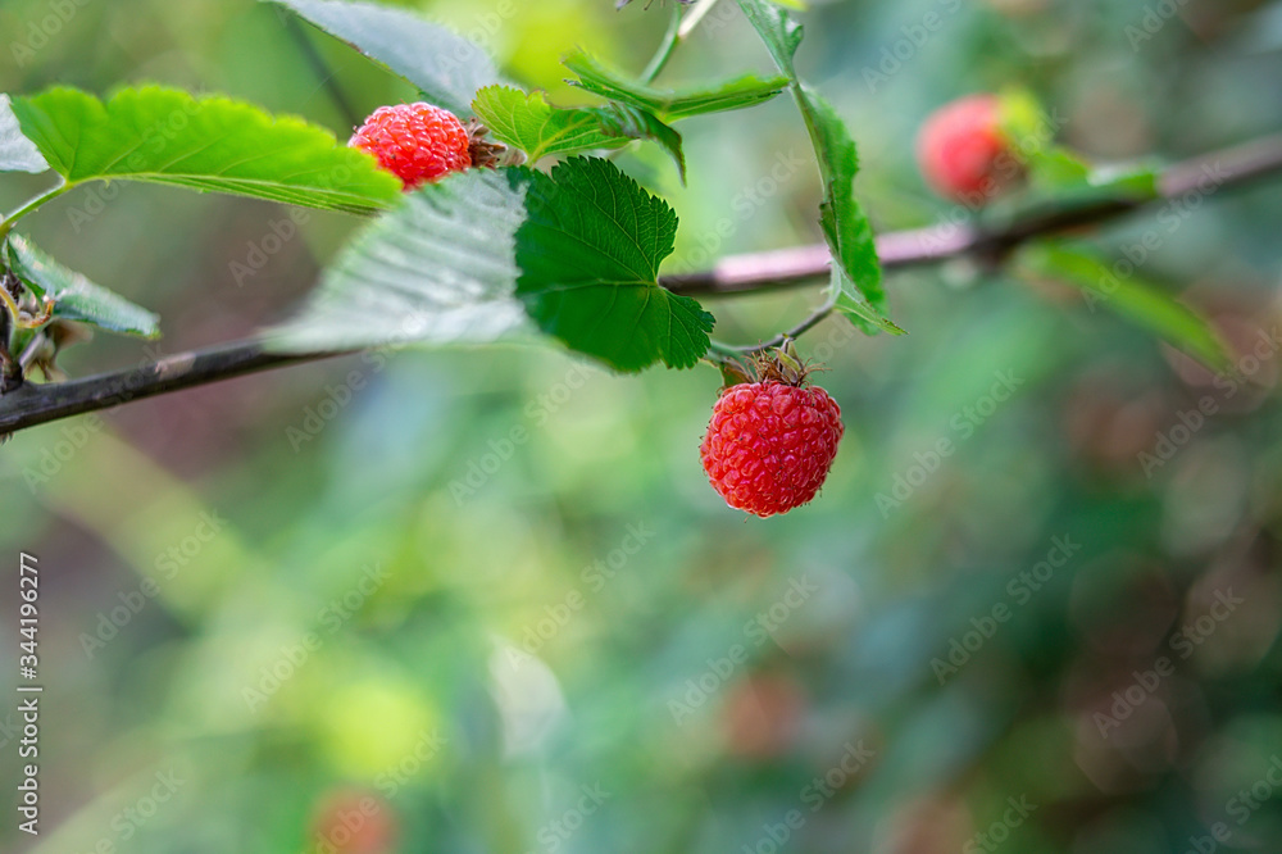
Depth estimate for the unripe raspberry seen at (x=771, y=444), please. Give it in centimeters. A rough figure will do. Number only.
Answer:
14
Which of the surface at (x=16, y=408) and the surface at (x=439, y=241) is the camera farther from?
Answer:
surface at (x=16, y=408)
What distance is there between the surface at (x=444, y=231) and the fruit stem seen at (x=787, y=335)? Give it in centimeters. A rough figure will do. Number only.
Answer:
4
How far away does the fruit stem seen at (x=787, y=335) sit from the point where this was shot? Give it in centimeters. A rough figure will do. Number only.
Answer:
14
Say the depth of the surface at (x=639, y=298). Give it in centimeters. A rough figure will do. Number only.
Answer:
13
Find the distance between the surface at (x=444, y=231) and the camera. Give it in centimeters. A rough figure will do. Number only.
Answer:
11
